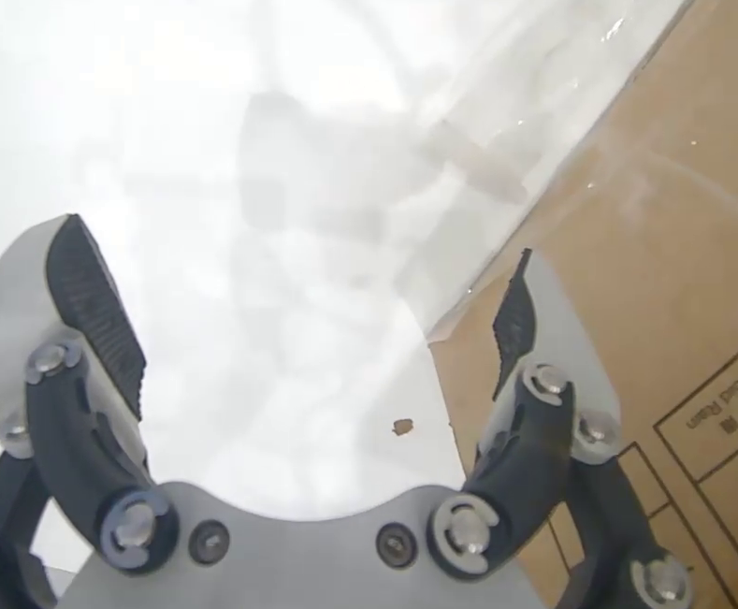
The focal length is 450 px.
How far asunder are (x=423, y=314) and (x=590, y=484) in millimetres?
142

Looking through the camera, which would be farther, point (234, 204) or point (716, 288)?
point (234, 204)

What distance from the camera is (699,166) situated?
13.5 cm

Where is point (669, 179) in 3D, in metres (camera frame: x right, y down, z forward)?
(0.091, -0.038, 0.143)

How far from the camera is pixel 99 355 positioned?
8.6 cm

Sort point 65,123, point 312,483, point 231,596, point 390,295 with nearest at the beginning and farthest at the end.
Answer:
point 231,596
point 65,123
point 390,295
point 312,483

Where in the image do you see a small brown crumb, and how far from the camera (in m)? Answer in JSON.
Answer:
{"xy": [401, 427], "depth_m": 0.274}

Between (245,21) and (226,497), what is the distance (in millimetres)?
288

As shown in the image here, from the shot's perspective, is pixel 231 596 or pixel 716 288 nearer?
pixel 231 596

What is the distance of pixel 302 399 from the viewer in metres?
0.259

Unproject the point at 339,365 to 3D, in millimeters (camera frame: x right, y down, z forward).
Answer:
(-16, 32, 245)

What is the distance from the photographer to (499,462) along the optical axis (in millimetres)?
80

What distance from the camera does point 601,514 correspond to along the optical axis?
0.086 metres

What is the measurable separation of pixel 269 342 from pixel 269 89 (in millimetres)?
128

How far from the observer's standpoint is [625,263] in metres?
0.147

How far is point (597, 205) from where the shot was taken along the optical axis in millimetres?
167

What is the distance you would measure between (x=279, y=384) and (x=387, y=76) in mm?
168

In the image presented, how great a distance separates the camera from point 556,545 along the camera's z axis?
13.3 centimetres
